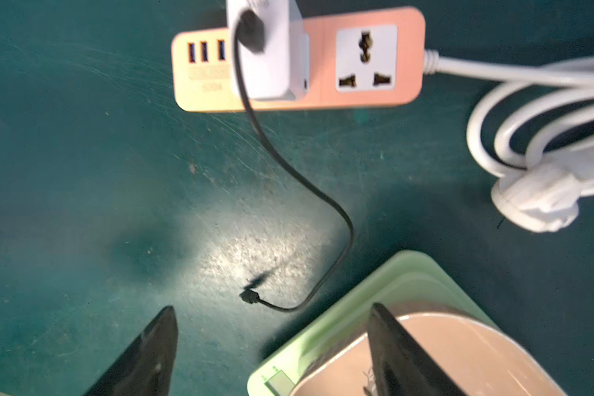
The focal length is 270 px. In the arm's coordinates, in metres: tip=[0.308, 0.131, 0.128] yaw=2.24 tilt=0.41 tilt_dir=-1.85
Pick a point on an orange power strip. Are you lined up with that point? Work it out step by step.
Orange power strip: pixel (201, 50)
Spot straight below the gripper: (305, 220)
Offset right in the picture ≈ -0.070 m
Offset up in the picture ≈ 0.115 m
Picture right, in the arm's axes = (cos(yaw), sin(yaw)) = (cos(2.24), sin(2.24)) = (-0.620, 0.784)
Picture up, in the arm's axes = (-sin(yaw), cos(yaw)) = (-0.784, -0.620)
Move = offset right × picture right + offset up × picture up = -0.070 × (-0.620, 0.784) + 0.115 × (-0.784, -0.620) = (-0.047, -0.126) m
Target = tip + move = (0.308, 0.131) + (-0.047, -0.126) = (0.261, 0.005) m
Length of the move = √((-0.047)² + (-0.126)²) = 0.134 m
Lined up (within 0.02 m)? 0.134 ≥ 0.02, so no
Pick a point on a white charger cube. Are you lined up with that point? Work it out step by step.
White charger cube: pixel (275, 70)
Spot straight below the gripper: (305, 220)
Offset right in the picture ≈ -0.007 m
Offset up in the picture ≈ 0.090 m
Picture right, in the arm's axes = (cos(yaw), sin(yaw)) = (cos(2.24), sin(2.24)) = (-0.620, 0.784)
Picture up, in the arm's axes = (-sin(yaw), cos(yaw)) = (-0.784, -0.620)
Move = offset right × picture right + offset up × picture up = -0.007 × (-0.620, 0.784) + 0.090 × (-0.784, -0.620) = (-0.066, -0.061) m
Target = tip + move = (0.308, 0.131) + (-0.066, -0.061) = (0.242, 0.070) m
Length of the move = √((-0.066)² + (-0.061)²) = 0.090 m
Lined up (within 0.02 m)? 0.090 ≥ 0.02, so no
